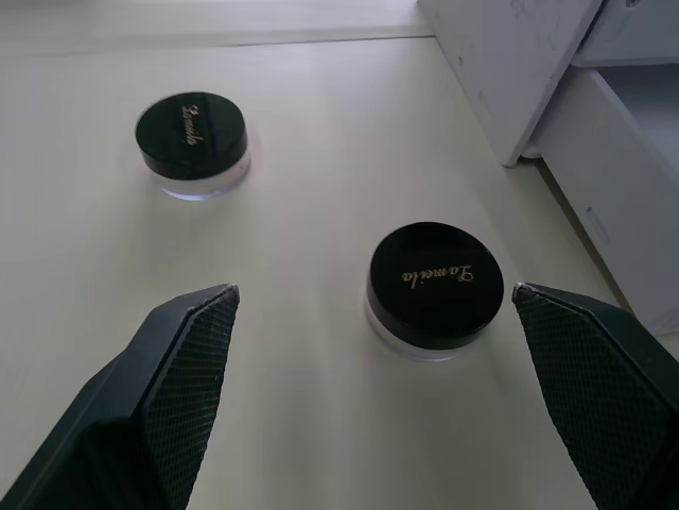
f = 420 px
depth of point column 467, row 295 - 5.9 inches.
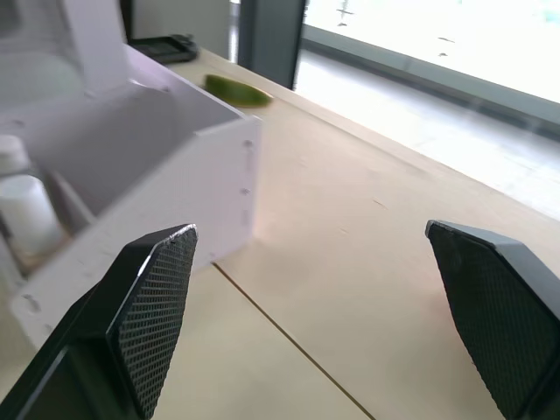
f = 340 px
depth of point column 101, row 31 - 10.4 inches.
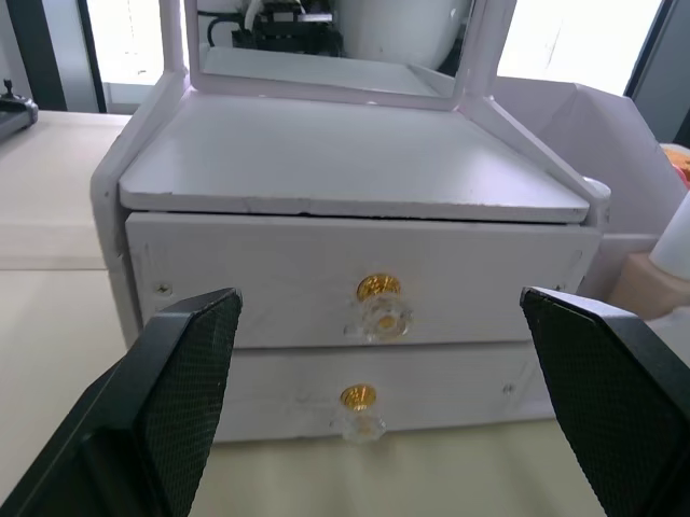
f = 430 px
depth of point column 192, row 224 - 4.6 inches.
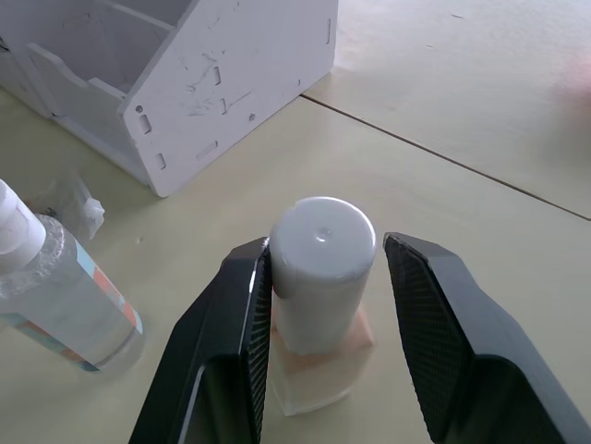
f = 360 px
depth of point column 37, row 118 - 11.1 inches.
